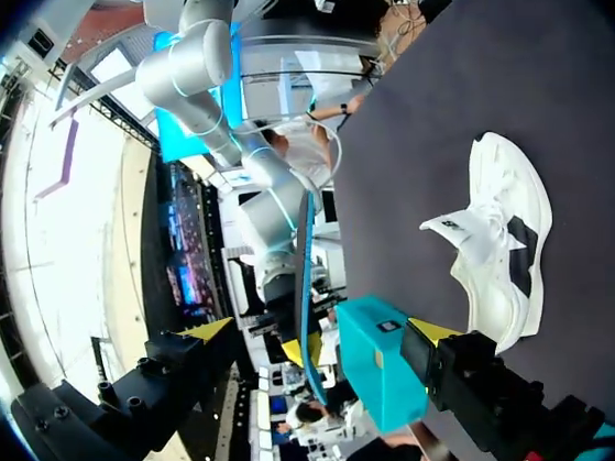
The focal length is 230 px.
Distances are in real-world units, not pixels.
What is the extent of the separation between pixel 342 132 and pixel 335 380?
2.25 metres

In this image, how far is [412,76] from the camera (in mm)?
383

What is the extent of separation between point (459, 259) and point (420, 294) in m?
0.30

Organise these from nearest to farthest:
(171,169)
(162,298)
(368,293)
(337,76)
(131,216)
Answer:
(368,293) → (337,76) → (131,216) → (162,298) → (171,169)

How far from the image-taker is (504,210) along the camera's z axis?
7.57 inches

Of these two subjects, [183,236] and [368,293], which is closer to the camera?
[368,293]

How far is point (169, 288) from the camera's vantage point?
5.89 m

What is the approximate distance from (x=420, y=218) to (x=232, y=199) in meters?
7.42

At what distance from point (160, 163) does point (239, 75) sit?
610.1 cm

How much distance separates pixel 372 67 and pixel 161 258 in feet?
21.48

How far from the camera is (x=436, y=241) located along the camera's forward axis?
16.68 inches

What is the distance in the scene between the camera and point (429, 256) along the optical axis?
0.45 metres

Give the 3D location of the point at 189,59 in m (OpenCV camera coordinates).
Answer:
(-0.201, -0.283, 0.272)

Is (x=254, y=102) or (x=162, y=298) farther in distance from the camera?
(x=162, y=298)

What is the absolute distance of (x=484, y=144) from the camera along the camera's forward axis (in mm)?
213

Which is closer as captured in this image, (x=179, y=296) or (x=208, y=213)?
(x=179, y=296)

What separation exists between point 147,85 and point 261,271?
16.29 inches

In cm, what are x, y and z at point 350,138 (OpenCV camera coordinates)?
(15.2, -33.5, 78.6)

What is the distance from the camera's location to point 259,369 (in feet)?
23.02

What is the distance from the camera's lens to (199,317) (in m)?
6.28

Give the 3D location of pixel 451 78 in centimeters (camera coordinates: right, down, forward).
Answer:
(24.5, -26.8, 28.3)

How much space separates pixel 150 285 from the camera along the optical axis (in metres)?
4.97

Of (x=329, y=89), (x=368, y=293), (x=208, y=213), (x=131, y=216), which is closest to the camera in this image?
(x=368, y=293)
